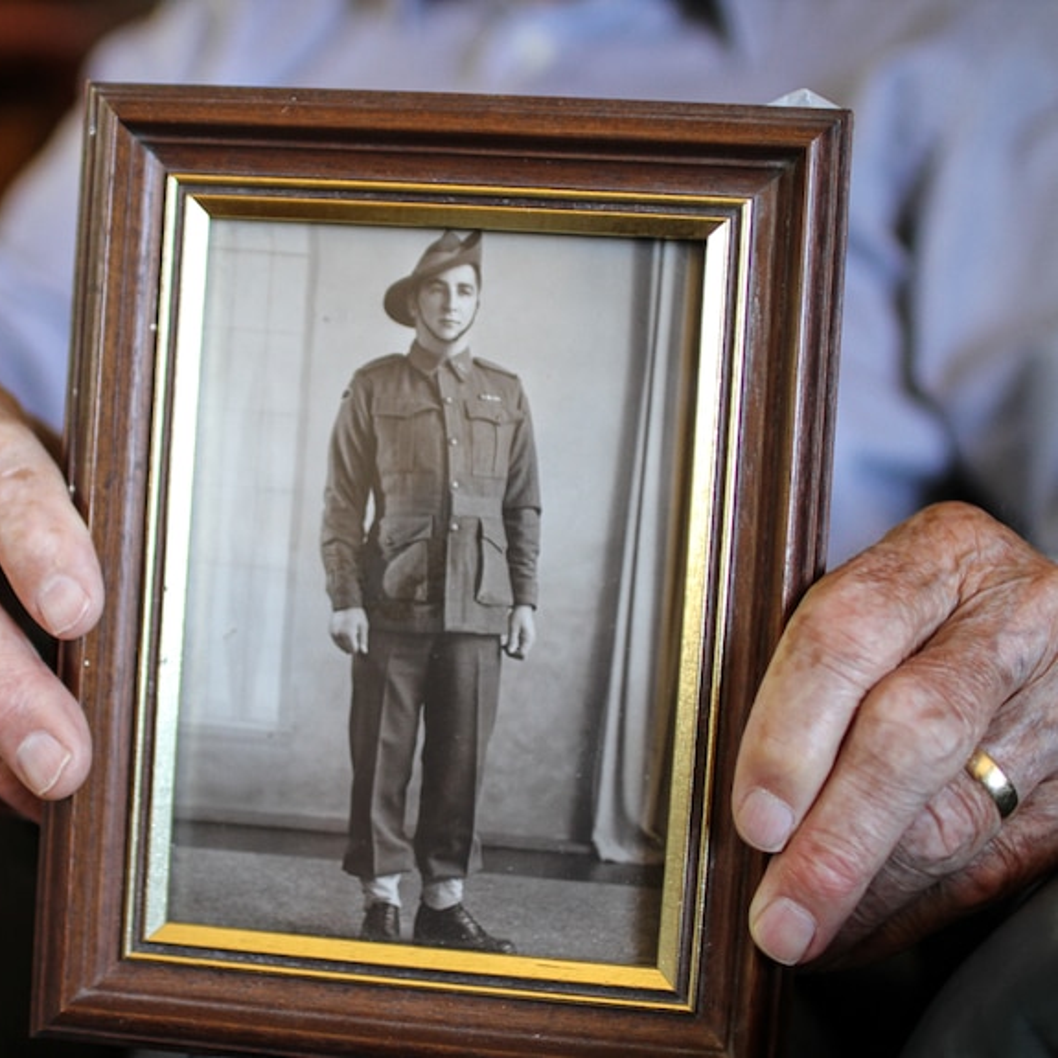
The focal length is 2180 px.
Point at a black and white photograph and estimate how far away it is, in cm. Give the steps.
Pixel: (425, 587)
Edges: (414, 941), (442, 229)
Span in pixels = sqrt((442 - 414)^2 + (941 - 229)^2) = 713 px
True span: about 17.0 cm
Depth = focal length * true span / span in pixels = 2180 * 17.0 / 713 = 52.0 cm
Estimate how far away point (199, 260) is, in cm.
52.2
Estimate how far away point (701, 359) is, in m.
0.508
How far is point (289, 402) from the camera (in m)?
0.527
